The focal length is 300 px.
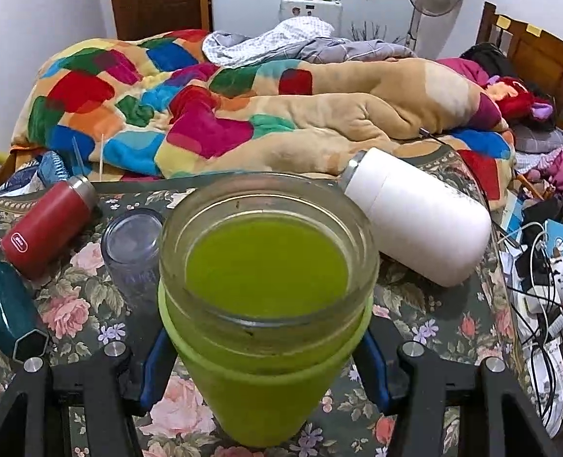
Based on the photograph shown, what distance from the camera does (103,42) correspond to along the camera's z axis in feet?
2.18

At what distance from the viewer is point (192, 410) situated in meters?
0.19

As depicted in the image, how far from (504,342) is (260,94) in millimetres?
672

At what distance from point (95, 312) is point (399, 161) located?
1.001ft

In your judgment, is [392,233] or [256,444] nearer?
[256,444]

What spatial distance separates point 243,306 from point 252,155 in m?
0.43

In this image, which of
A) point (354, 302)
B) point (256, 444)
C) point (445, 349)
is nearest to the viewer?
point (354, 302)

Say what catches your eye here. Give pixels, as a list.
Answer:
- green-sleeved glass cup (264, 314)

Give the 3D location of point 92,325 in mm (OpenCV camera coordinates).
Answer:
(-170, 91, 221)

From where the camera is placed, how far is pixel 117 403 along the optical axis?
51 mm

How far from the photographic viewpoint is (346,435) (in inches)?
7.08

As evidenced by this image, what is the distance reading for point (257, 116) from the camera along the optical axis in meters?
0.58

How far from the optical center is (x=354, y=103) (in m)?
0.56

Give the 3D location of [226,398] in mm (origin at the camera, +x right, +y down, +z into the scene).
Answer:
(-17, 55, 84)

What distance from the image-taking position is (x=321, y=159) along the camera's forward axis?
20.07 inches

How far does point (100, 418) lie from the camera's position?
46 millimetres

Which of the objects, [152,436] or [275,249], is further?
[152,436]

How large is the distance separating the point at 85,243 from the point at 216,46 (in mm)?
805
